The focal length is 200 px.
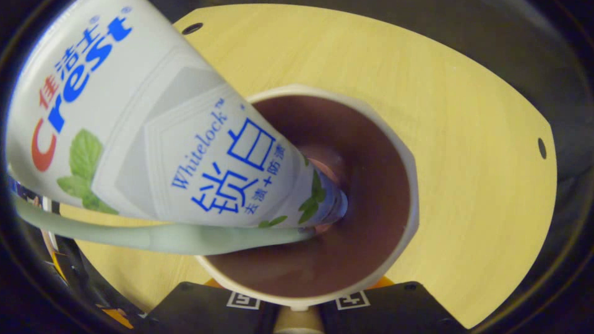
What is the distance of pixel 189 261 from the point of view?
204 mm

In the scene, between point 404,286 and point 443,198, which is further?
point 443,198

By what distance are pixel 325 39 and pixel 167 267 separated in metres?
0.466

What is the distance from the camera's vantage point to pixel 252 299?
0.063m

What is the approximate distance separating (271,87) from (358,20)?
26.2cm

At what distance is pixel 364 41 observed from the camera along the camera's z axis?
0.826 ft

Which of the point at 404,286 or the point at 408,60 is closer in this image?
the point at 404,286

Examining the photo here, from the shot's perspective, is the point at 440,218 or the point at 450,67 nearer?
the point at 440,218

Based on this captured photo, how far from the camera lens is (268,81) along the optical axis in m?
0.237

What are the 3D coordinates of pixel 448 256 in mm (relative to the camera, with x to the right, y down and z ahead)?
(187, 131, 168)

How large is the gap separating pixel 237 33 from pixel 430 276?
1.711 feet

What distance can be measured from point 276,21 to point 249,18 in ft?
0.228

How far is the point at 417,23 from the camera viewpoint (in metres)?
0.226

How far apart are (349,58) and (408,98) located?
0.348 ft

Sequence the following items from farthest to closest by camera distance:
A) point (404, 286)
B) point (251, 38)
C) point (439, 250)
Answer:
point (251, 38), point (439, 250), point (404, 286)

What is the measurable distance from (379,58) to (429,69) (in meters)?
0.094

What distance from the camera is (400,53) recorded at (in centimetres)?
24.4

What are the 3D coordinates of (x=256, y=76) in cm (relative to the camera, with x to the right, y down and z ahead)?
(-5.6, -13.9, 24.0)

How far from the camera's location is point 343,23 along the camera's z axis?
0.267 metres

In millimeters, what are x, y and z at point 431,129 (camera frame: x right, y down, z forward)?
(174, -52, 209)

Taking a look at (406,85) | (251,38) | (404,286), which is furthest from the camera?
(251,38)

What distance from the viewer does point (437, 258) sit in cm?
16.9

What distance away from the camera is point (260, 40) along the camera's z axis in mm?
262
